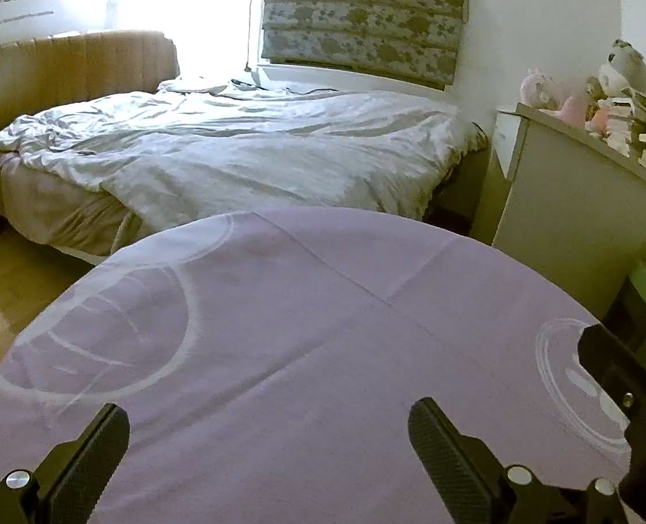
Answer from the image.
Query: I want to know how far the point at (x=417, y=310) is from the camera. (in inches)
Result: 10.8 in or so.
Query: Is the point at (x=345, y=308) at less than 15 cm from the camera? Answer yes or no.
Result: no
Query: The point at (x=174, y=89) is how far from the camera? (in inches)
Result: The point at (x=174, y=89) sits about 83.8 in away.
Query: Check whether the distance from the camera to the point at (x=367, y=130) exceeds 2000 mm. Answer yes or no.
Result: no
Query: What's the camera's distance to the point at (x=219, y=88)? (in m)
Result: Depth: 2.088 m.
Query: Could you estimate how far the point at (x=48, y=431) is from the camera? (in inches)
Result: It's roughly 4.8 in from the lens.
